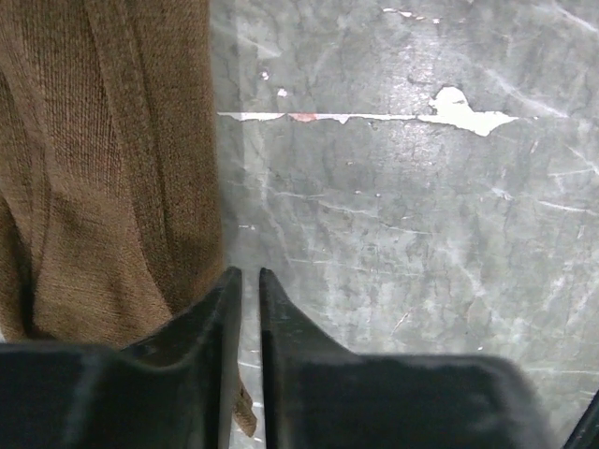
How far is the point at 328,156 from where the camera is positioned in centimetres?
16.6

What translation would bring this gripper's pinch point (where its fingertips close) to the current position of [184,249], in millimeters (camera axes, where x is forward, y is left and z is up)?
(3, 26, 9)

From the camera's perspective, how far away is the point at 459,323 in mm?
216

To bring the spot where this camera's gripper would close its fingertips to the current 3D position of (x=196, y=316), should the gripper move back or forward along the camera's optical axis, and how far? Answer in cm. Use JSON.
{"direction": "back", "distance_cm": 5.5}

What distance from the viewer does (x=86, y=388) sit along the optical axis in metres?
0.031

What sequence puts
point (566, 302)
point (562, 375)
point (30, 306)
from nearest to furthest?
point (30, 306) → point (566, 302) → point (562, 375)

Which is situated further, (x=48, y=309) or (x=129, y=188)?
(x=48, y=309)

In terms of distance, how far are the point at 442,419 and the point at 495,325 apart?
212mm

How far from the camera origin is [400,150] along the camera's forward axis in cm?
16.7

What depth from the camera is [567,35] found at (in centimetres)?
15.2

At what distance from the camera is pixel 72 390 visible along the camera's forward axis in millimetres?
30

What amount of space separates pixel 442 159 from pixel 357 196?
1.46 inches

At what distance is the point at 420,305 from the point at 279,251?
0.259ft

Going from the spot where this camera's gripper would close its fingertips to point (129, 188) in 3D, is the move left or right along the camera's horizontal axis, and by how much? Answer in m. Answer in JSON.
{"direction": "left", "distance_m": 0.040}

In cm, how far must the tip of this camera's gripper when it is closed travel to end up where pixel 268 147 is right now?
5.1

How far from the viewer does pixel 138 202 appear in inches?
5.38

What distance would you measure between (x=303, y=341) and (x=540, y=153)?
14.5 centimetres

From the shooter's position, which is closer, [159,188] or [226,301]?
[226,301]

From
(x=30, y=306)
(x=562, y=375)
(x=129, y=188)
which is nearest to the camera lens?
(x=129, y=188)

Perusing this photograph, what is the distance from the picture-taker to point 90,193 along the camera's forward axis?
13.8cm

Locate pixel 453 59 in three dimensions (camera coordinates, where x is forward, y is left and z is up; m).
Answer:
(0.152, -0.056, 0.060)

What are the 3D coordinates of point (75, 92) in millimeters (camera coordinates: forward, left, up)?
(118, 69, 41)

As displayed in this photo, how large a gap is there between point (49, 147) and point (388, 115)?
4.85 inches

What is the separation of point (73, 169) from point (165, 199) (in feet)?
0.105

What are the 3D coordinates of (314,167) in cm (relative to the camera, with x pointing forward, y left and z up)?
(16.7, -0.6, 2.3)

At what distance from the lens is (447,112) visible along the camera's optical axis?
0.161m

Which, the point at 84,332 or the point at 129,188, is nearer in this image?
the point at 129,188
